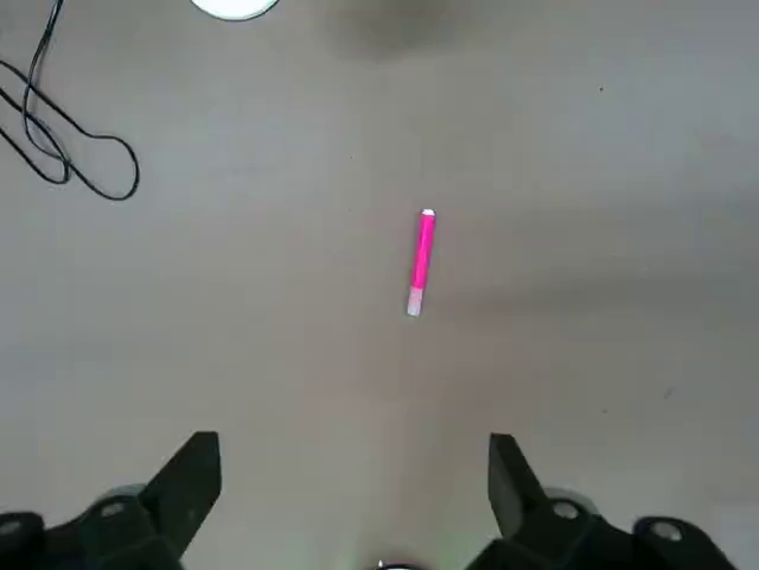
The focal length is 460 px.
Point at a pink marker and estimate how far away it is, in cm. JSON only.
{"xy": [425, 238], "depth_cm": 55.5}
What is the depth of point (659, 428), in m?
0.614
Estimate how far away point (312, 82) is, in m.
0.531
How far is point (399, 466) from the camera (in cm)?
64.0
